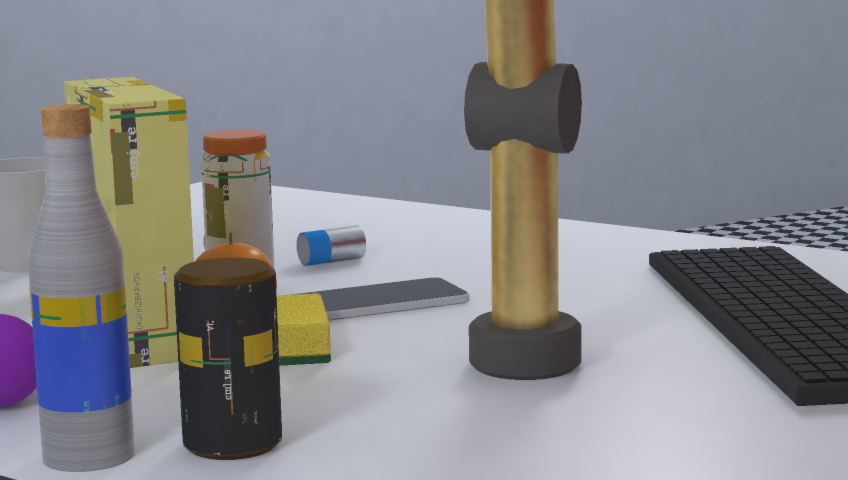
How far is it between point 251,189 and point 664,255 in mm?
399

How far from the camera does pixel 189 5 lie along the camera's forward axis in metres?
4.018

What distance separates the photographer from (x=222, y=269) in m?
1.057

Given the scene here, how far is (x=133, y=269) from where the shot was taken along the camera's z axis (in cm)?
125.3

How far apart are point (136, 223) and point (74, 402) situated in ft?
0.793

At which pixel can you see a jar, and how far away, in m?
[237,189], 1.426 m

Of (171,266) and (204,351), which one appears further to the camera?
(171,266)

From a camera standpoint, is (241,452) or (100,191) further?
(100,191)

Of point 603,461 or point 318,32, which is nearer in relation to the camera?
point 603,461

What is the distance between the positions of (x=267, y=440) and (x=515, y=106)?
306mm

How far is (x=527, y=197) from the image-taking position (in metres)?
1.202

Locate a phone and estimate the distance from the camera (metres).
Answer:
(390, 297), 1.434 metres

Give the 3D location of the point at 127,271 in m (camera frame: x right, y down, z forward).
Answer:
(-0.228, 0.024, 1.251)

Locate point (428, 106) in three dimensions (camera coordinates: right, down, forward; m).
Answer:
(0.012, -0.359, 4.388)

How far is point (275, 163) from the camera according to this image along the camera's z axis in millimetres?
4205

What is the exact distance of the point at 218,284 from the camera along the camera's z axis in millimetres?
1032

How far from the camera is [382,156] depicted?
4.349m

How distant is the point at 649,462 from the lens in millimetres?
1042

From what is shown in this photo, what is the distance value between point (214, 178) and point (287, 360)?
23.3 centimetres
